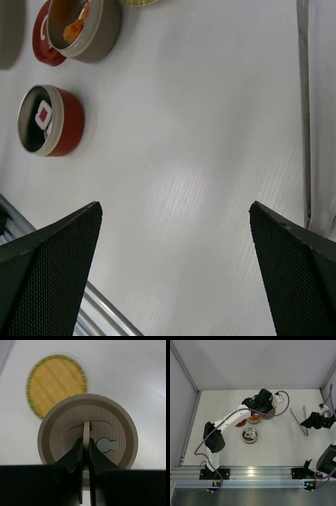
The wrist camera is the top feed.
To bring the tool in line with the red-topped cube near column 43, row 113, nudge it left.
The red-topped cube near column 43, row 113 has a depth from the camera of 456 mm.
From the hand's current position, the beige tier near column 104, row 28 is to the left.
